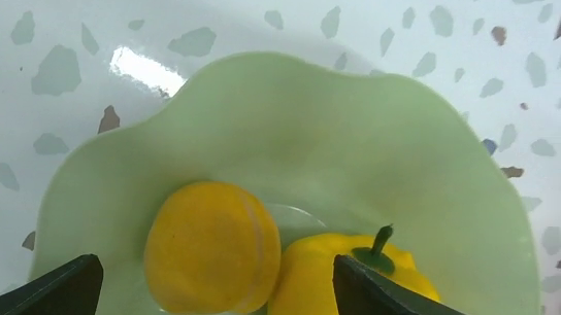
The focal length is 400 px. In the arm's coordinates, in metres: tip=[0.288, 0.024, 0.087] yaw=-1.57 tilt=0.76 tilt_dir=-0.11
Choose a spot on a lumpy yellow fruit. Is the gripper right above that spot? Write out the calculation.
Lumpy yellow fruit: pixel (213, 245)
Where the gripper would land: (213, 255)
Error right in the image ≈ 0.001 m
Error up in the image ≈ 0.003 m
Image right, in the arm's axes = (cos(yaw), sin(yaw)) = (cos(-1.57), sin(-1.57)) = (0.001, -1.000)
Image up, in the arm's axes = (-sin(yaw), cos(yaw)) = (1.000, 0.001)
Move = error right · image right + error up · image up = 0.001 · (0.001, -1.000) + 0.003 · (1.000, 0.001) = (0.003, -0.001) m
Target = tip + move = (0.288, 0.024) + (0.003, -0.001) = (0.291, 0.023) m
Length of the move = √(0.003² + (-0.001)²) = 0.003 m
Lined up (within 0.02 m)? 0.003 < 0.02, so yes
